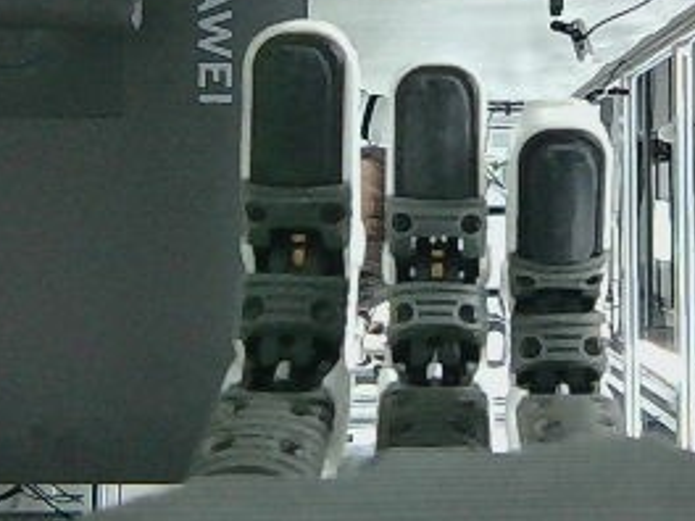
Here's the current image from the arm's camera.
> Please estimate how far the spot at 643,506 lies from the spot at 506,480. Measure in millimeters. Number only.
14
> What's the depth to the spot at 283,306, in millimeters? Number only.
198
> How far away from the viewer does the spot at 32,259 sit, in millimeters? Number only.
688
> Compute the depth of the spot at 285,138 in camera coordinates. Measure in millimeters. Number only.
195
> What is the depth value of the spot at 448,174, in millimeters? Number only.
222
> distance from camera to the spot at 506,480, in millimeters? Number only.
118
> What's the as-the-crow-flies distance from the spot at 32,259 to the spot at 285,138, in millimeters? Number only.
519
